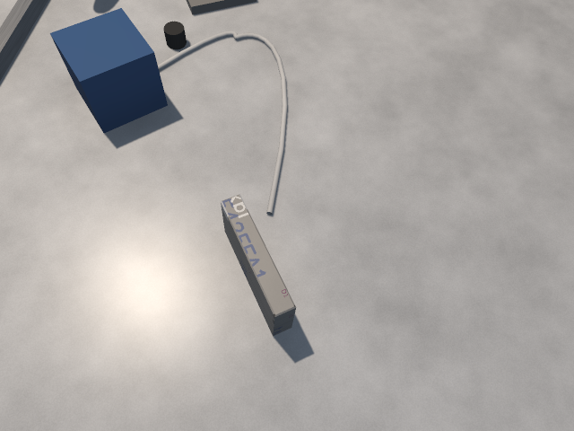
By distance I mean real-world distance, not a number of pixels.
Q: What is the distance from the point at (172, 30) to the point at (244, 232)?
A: around 8.2 inches
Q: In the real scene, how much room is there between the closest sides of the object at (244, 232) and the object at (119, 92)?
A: around 4.7 inches
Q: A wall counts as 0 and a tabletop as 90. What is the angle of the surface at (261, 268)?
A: around 90°
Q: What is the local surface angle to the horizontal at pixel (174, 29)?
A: around 0°
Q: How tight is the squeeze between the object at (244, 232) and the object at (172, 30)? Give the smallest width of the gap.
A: around 6.9 inches
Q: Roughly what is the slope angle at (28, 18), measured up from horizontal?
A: around 89°
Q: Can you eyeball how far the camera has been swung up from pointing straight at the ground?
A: around 29°
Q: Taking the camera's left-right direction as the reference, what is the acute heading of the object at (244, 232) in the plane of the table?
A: around 65°
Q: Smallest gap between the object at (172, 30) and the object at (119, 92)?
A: around 1.2 inches
